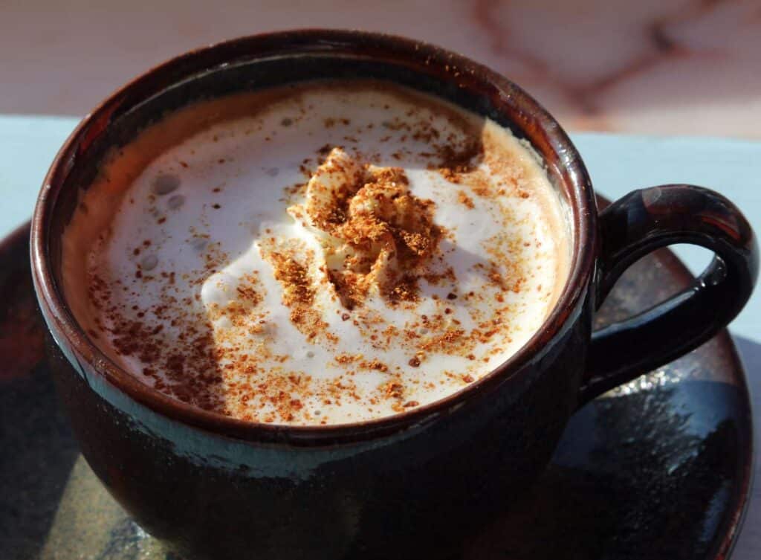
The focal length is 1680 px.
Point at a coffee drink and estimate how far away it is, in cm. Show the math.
Position in the image: (318, 251)
Edges: (63, 267), (569, 236)
Span in pixels = sqrt((569 - 63)^2 + (267 - 236)^2) = 507 px
Real span: about 8.5 cm
Depth = focal length * real span / span in pixels = 1680 * 8.5 / 507 = 28.2 cm
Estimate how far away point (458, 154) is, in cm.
30.3
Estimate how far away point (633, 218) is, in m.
0.26
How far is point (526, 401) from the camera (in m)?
0.25
